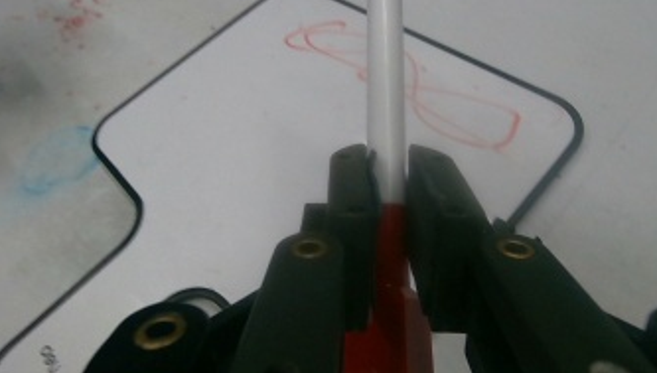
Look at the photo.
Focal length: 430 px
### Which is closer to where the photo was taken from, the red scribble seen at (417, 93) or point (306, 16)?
red scribble seen at (417, 93)

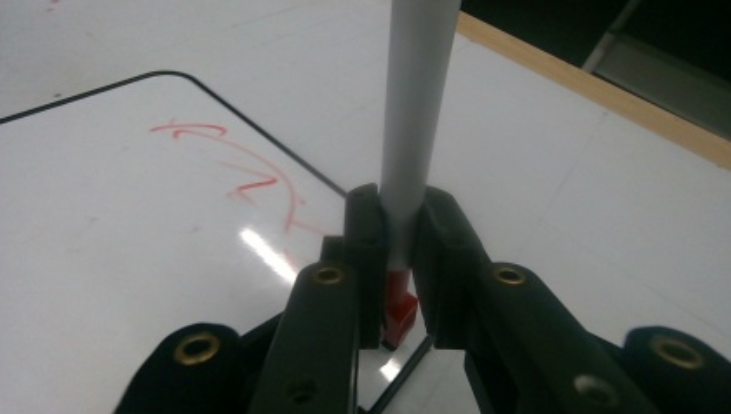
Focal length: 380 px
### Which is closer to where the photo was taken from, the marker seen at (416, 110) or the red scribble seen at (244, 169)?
marker

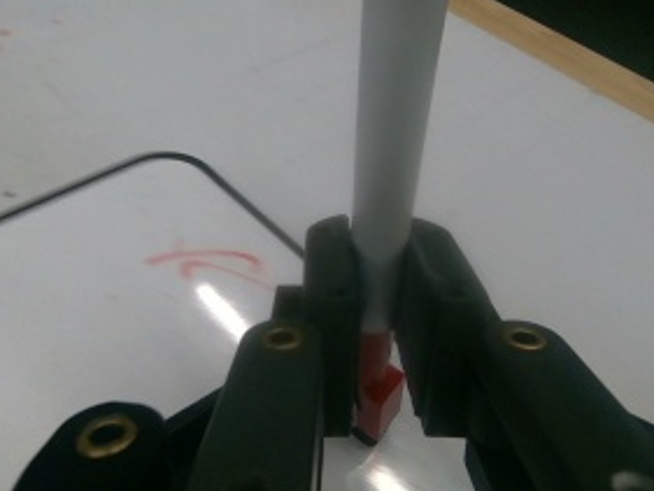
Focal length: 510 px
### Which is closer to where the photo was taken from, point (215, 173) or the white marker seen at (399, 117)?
white marker seen at (399, 117)

